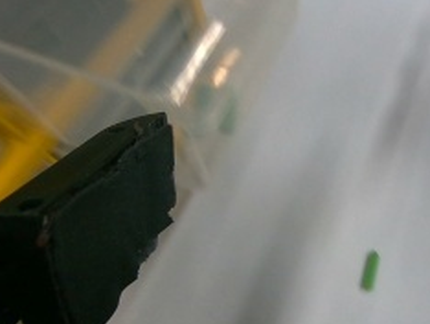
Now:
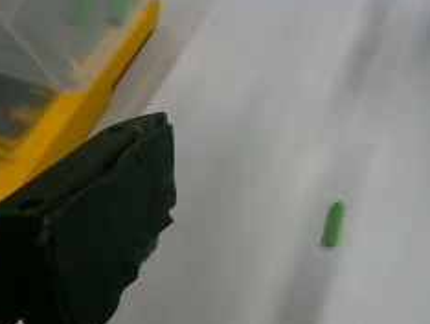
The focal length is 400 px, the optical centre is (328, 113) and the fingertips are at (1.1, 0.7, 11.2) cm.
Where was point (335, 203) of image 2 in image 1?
[371, 251]
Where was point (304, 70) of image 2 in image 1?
[346, 129]
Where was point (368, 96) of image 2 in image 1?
[401, 154]
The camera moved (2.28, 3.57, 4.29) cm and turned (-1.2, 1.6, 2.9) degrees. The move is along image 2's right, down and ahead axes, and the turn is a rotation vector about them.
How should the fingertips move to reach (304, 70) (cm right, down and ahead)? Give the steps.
Same point in image 1: (346, 129)
Lens distortion: small
With the camera's turn undone = (346, 129) rotated by (1.2, -1.6, -2.9) degrees = (335, 120)
Disparity in y = 120 − 70 = 50 px
Pixels from centre = 120 − 113 = 7 px
Depth = (focal length × move down − pixels from centre × move ahead) ÷ disparity = (400 × 3.57 − 7 × 4.29) ÷ 50 = (1428 − 30.03) ÷ 50 = 1397.97 ÷ 50 = 28.0 cm
Right of the camera = (x − centre x) × depth ÷ focal length = (304 − 328) × 28.0 ÷ 400 = -1.7 cm
Down from the camera = (y − centre y) × depth ÷ focal length = (70 − 113) × 28.0 ÷ 400 = -3.0 cm
From the fingertips = (right, down, depth) − fingertips = (-1.7, -3.0, 28.0) − (1.1, 0.7, 11.2) = (-2.8, -3.7, 16.8) cm
If I closed now, would that point be between the fingertips? no
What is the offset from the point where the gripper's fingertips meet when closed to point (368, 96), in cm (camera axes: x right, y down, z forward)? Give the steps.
Same point in image 1: (401, 154)
Lens distortion: small
With the camera's turn undone = (401, 154) rotated by (1.2, -1.6, -2.9) degrees = (391, 142)
Disparity in y = 142 − 96 = 46 px
Pixels from centre = 142 − 113 = 29 px
Depth = (focal length × move down − pixels from centre × move ahead) ÷ disparity = (400 × 3.57 − 29 × 4.29) ÷ 46 = (1428 − 124.41) ÷ 46 = 1303.59 ÷ 46 = 28.3 cm
Right of the camera = (x − centre x) × depth ÷ focal length = (368 − 328) × 28.3 ÷ 400 = 2.8 cm
Down from the camera = (y − centre y) × depth ÷ focal length = (96 − 113) × 28.3 ÷ 400 = -1.2 cm
From the fingertips = (right, down, depth) − fingertips = (2.8, -1.2, 28.3) − (1.1, 0.7, 11.2) = (1.7, -1.9, 17.1) cm
If I closed now, would that point be between the fingertips? no
